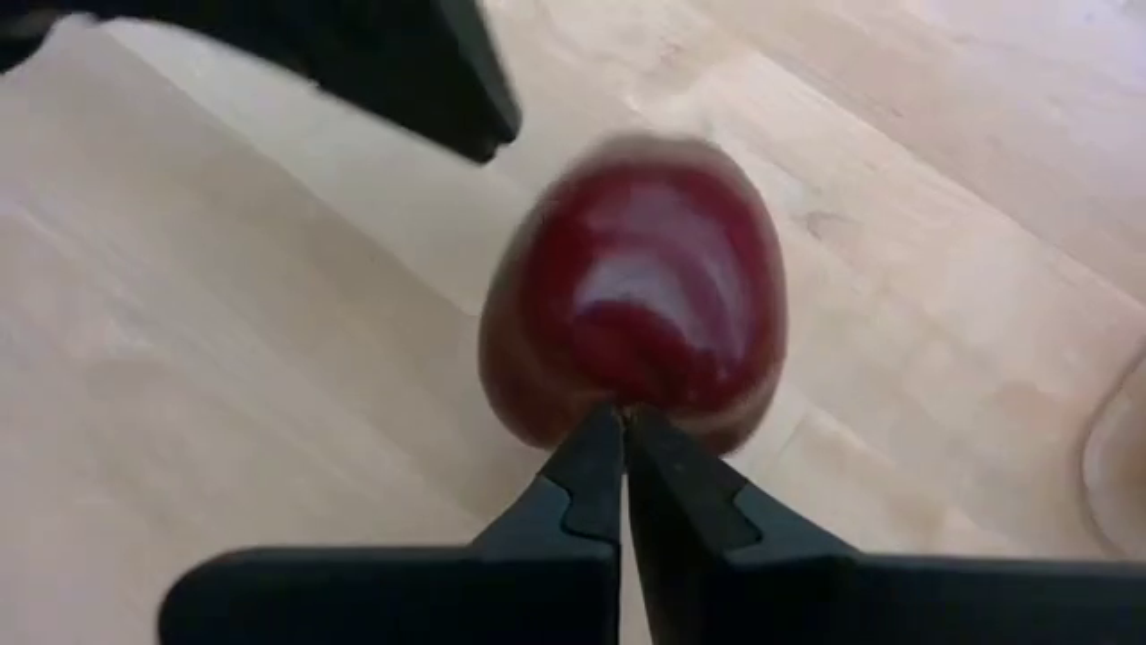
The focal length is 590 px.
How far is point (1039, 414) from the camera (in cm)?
18.6
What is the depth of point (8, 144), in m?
0.21
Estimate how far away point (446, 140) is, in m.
0.12
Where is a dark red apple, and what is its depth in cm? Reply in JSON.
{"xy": [634, 316], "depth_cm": 10.9}
